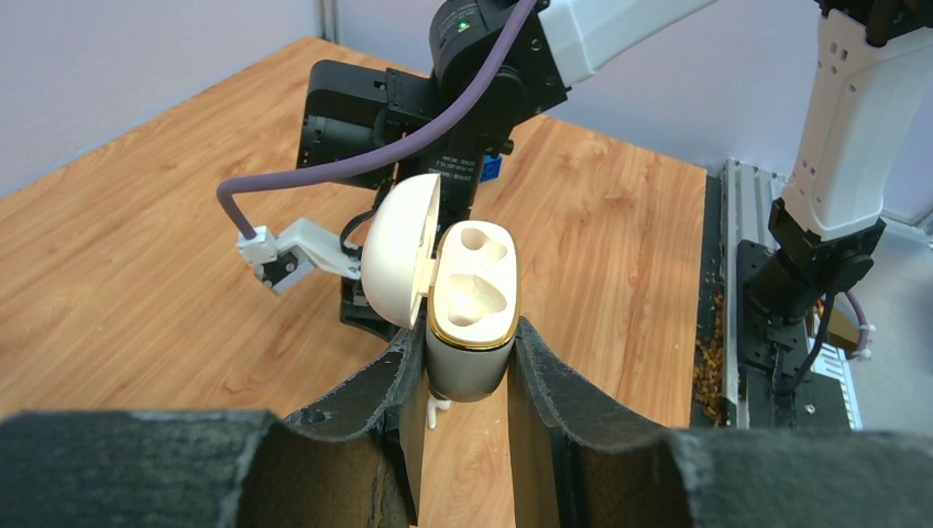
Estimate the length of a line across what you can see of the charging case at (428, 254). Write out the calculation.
Actual span ≈ 4.9 cm
Edges: (386, 198), (507, 359)
Span in the image = √((507 − 386)² + (359 − 198)²) = 201 px
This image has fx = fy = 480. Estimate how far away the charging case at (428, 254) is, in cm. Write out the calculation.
Distance from the camera = focal length × actual span / span in the image = 480 × 4.9 / 201 = 11.7 cm
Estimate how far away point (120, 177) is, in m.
0.523
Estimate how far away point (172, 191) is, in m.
0.520
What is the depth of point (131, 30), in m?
0.540
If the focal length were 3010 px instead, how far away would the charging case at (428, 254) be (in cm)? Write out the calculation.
Distance from the camera = focal length × actual span / span in the image = 3010 × 4.9 / 201 = 73.4 cm
